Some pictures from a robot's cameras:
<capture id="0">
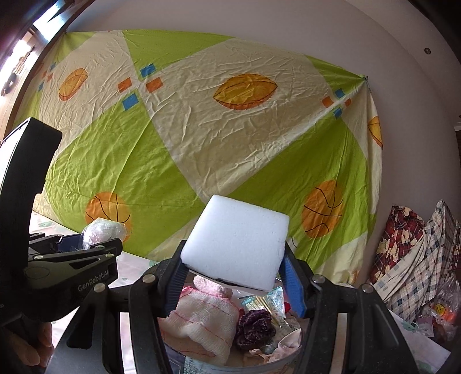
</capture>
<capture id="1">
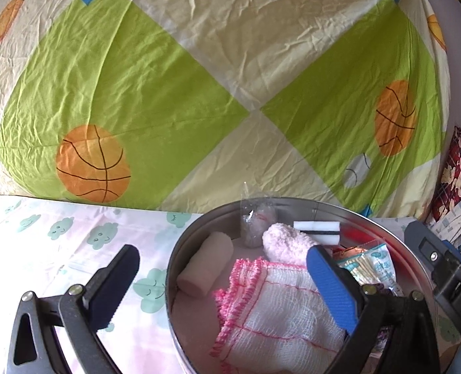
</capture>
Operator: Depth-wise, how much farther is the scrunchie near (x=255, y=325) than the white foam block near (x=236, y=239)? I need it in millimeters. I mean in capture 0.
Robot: 69
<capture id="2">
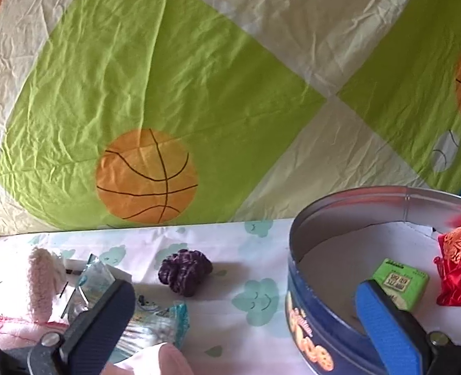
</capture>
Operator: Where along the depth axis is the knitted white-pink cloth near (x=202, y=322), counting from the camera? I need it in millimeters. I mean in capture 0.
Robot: 173
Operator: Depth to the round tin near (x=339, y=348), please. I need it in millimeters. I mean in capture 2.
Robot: 122
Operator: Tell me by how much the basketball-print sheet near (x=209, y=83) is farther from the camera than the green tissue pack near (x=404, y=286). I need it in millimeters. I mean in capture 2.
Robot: 117
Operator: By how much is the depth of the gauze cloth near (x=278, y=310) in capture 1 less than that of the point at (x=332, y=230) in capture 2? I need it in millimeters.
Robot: 188
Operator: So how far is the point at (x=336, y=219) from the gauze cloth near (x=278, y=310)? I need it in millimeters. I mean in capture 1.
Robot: 197
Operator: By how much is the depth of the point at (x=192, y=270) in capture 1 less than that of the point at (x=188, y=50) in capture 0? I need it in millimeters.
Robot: 171
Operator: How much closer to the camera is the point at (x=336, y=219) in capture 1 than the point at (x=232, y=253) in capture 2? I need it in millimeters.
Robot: 58
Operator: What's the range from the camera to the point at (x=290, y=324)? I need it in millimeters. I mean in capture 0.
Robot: 194
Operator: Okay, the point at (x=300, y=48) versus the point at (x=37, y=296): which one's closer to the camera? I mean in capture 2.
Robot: point at (x=37, y=296)
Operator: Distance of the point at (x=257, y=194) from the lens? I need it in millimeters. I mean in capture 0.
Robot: 418
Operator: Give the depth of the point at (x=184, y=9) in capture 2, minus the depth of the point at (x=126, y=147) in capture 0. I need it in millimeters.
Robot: -86
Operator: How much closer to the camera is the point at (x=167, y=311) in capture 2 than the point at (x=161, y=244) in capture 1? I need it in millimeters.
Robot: 68
